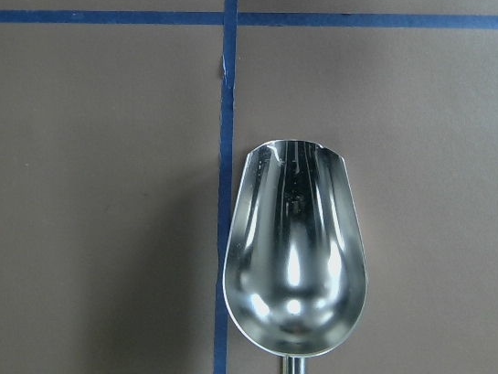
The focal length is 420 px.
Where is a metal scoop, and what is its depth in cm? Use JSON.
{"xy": [295, 251], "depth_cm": 30.2}
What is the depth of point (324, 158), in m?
0.315
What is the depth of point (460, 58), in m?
0.324
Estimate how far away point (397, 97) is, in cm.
32.6
